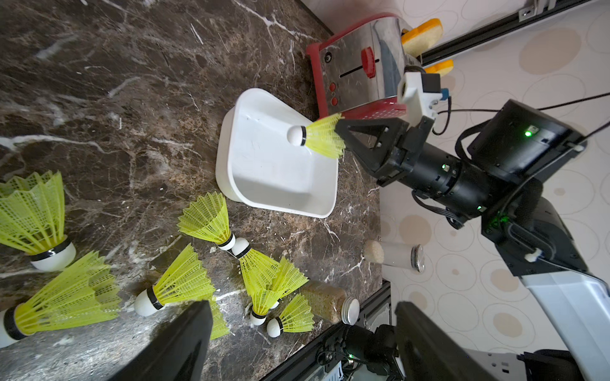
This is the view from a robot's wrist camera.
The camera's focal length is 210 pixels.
Q1. For someone standing opposite the camera and facing it, is the spice jar at x=335, y=307 to their left or right of the shuttlecock at x=77, y=300?
A1. left

Q2. If this image had been mistakenly mirrored left-to-right, on which side of the shuttlecock at x=77, y=300 would the spice jar at x=335, y=307 appear, left or right?
A2. left

